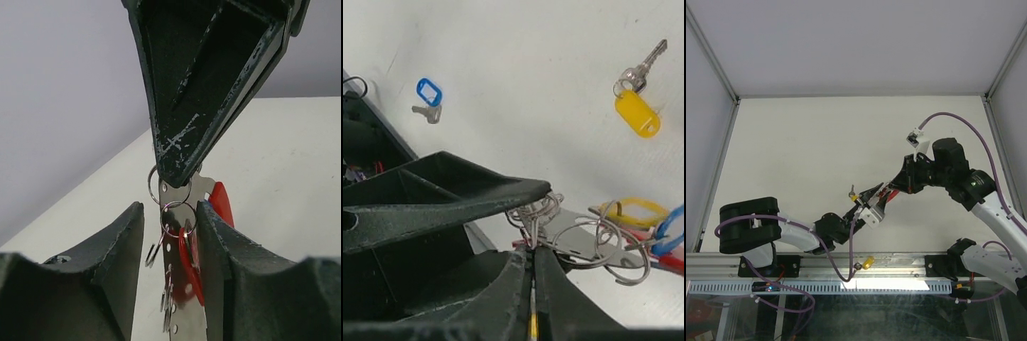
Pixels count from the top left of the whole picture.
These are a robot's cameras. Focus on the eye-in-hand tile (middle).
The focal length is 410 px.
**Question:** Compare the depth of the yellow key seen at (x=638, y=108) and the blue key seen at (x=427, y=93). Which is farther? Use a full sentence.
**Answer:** Checking the yellow key seen at (x=638, y=108) against the blue key seen at (x=427, y=93), the farther from the camera turns out to be the blue key.

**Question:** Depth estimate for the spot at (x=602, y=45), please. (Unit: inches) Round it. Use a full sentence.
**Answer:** The spot at (x=602, y=45) is at a depth of 15 in.

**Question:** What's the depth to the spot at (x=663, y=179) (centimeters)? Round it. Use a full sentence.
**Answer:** Seen from the camera, the spot at (x=663, y=179) lies at a depth of 33 cm.

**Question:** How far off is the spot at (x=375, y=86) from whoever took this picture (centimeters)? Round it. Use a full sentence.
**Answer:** Measured from the camera, the spot at (x=375, y=86) is 58 cm away.

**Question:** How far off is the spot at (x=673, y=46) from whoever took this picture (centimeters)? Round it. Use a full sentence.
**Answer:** The camera sees the spot at (x=673, y=46) at a depth of 34 cm.

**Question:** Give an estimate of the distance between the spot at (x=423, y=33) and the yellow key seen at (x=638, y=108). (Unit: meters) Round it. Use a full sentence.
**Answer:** The spot at (x=423, y=33) and the yellow key seen at (x=638, y=108) are 0.31 m apart.

